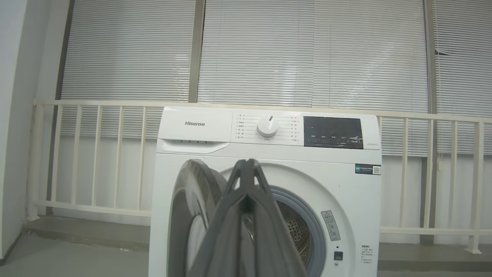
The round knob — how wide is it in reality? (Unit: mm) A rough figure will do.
52 mm
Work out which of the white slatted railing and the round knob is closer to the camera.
The round knob
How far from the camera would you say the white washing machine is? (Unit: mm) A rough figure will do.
481 mm
